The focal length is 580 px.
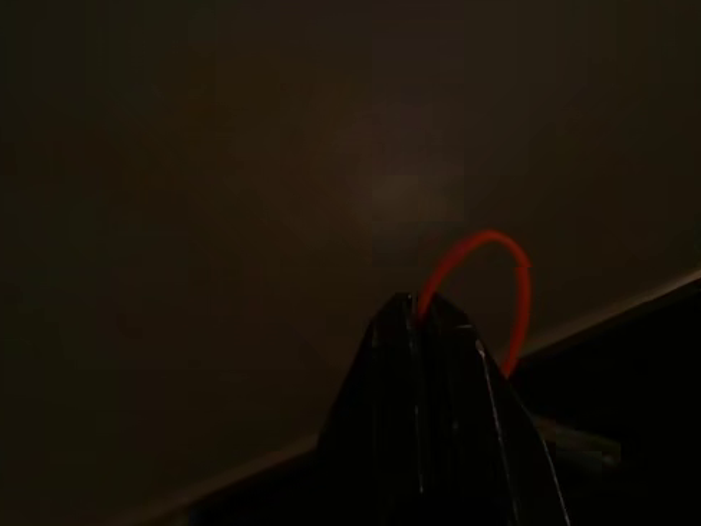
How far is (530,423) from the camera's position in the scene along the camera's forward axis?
7.8cm

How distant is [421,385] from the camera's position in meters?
0.082

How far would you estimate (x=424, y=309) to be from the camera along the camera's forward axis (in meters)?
0.103

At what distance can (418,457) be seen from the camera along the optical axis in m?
0.072

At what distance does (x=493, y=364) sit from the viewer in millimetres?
87
